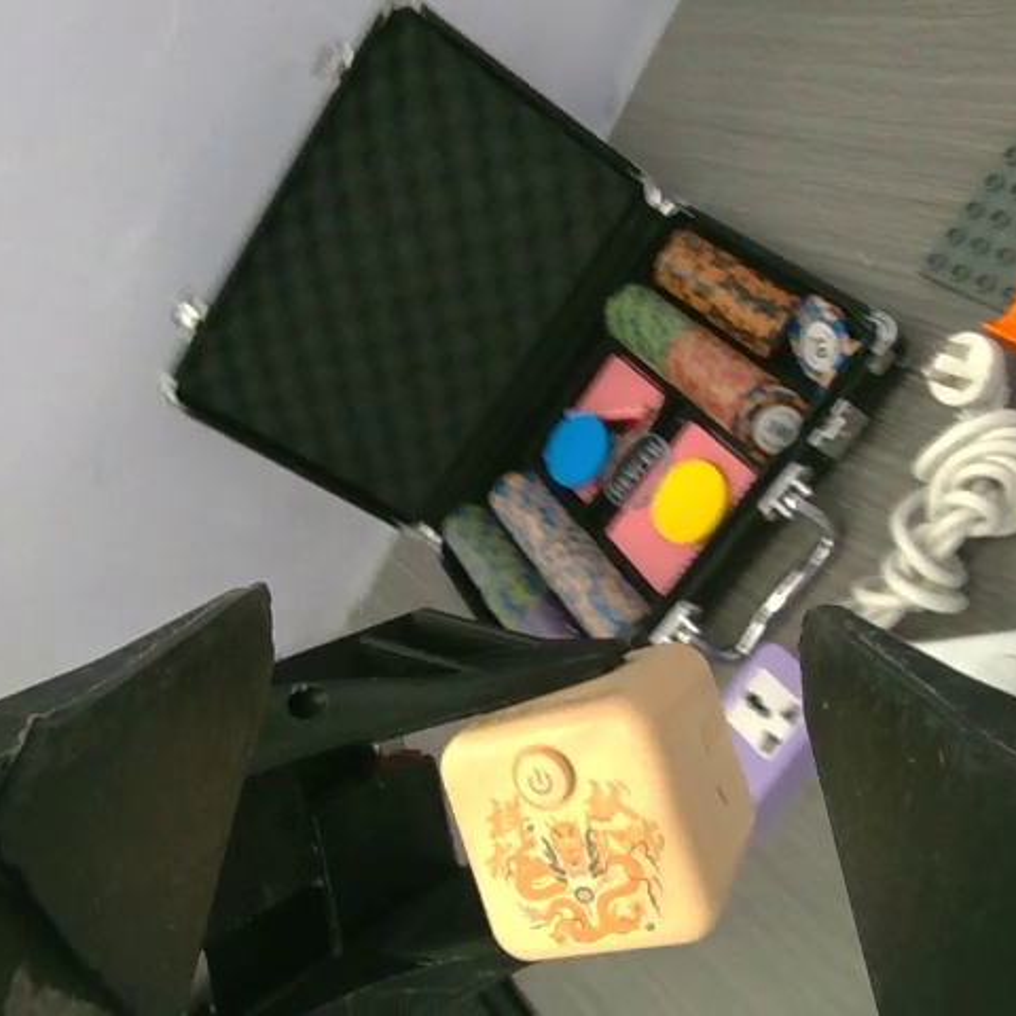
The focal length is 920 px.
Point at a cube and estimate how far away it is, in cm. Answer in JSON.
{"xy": [602, 815], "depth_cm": 19.8}
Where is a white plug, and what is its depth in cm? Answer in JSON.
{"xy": [972, 371], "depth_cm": 41.8}
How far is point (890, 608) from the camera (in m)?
0.429
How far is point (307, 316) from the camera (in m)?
0.606
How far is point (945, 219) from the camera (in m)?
0.498
